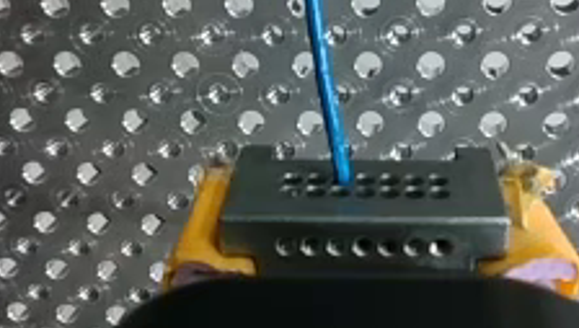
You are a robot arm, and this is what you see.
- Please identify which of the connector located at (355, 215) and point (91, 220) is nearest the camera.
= connector located at (355, 215)
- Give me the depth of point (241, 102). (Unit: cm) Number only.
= 26.1
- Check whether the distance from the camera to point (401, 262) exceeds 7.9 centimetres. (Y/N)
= Y
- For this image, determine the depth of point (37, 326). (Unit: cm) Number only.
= 31.8
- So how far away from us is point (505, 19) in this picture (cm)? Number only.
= 23.2
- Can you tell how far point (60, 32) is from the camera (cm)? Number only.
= 26.2
